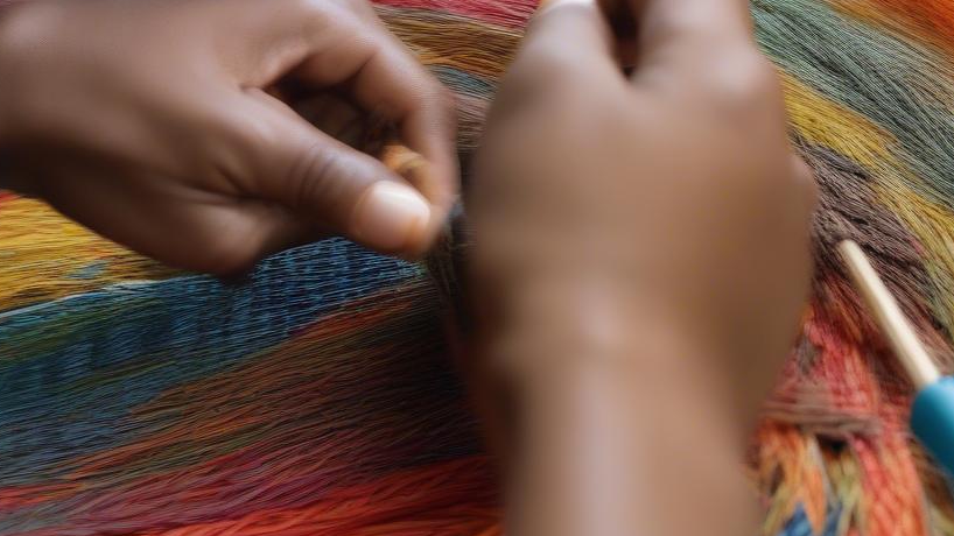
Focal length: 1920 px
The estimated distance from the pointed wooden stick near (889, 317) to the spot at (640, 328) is 4 inches.
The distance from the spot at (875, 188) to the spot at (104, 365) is 9 inches.
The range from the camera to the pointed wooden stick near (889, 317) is 20 inches.
